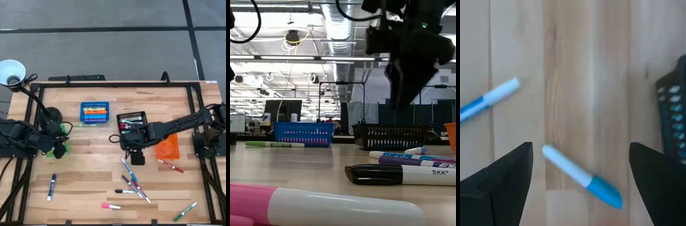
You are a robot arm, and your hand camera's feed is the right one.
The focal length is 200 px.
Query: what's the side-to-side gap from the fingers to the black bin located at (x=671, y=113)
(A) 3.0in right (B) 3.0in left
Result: (A) 3.0in right
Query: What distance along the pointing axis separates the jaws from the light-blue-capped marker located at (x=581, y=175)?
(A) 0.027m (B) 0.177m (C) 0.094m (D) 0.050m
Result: (D) 0.050m
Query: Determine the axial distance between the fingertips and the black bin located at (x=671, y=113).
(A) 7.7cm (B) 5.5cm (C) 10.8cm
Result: (B) 5.5cm
